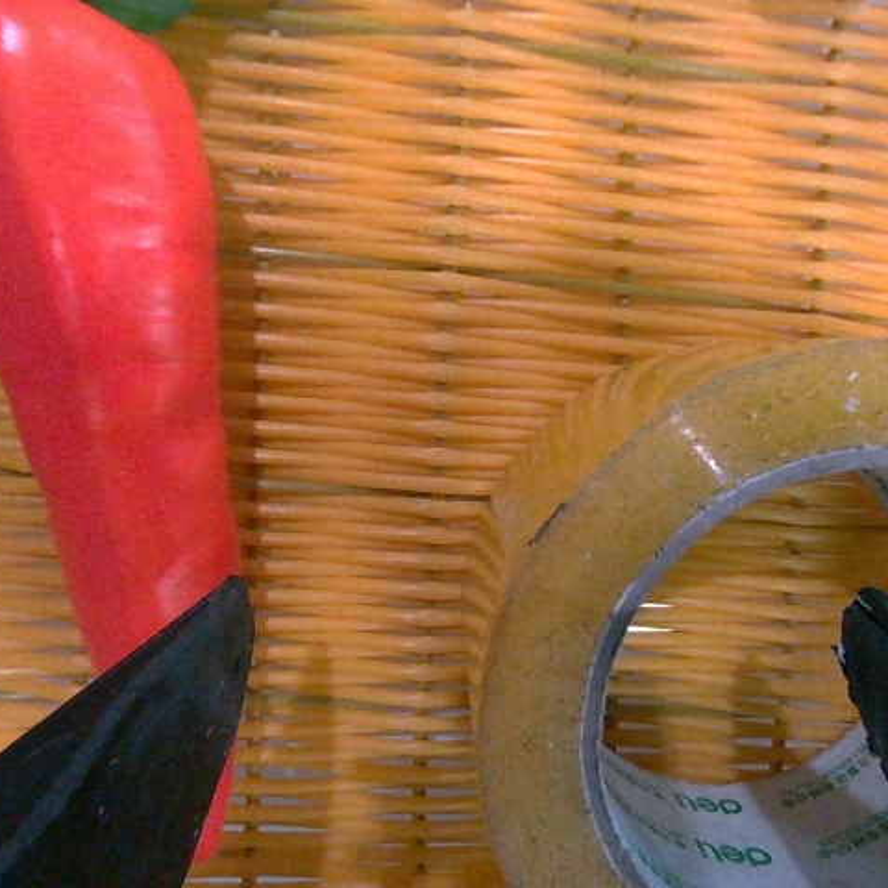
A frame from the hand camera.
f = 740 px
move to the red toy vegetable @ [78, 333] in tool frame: Left 6.7 centimetres / up 3.1 centimetres / forward 2.4 centimetres
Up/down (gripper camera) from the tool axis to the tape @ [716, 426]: Up
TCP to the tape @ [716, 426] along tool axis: 0.6 centimetres
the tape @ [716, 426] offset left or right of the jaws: Right 2.2 centimetres
